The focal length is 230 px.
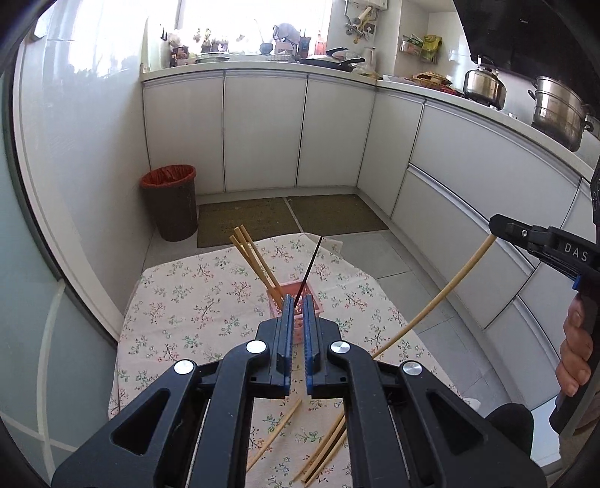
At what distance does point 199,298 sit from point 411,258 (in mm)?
977

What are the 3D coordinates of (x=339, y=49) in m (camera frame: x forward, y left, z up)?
(0.980, -0.228, 1.146)

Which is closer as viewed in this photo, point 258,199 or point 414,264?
point 414,264

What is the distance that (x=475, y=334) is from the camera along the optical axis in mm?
689

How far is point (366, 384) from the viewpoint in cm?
5.6

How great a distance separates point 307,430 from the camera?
0.930 feet

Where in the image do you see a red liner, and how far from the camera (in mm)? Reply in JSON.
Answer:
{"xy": [170, 176], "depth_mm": 955}

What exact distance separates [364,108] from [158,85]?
1070 mm

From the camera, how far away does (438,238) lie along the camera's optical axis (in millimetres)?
856

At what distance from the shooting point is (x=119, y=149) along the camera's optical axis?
600 millimetres

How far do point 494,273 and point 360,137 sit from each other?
100.3cm

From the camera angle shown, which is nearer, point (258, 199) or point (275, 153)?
point (275, 153)

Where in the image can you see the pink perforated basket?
[315,304]

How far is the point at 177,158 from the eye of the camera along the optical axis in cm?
98.5

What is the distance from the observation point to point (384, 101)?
998 millimetres

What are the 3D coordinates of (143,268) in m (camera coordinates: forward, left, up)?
(0.826, 0.673, -0.100)

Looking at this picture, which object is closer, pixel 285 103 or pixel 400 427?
pixel 400 427

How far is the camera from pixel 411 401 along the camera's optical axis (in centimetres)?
4.8

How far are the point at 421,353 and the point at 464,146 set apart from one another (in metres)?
0.722
